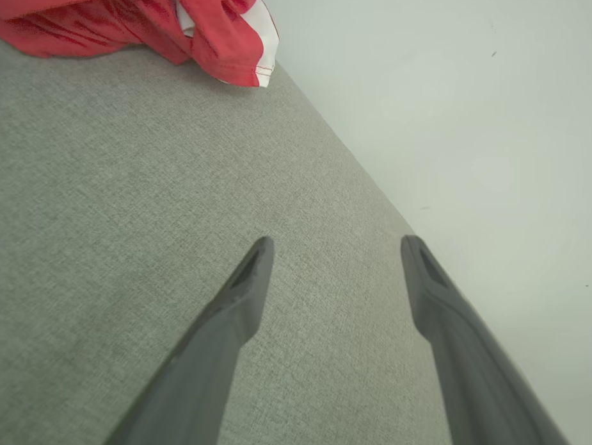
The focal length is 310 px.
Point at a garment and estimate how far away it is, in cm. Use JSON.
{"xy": [116, 22], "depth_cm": 18.2}
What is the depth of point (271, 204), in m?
0.246
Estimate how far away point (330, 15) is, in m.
0.531
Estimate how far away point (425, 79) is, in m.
0.558
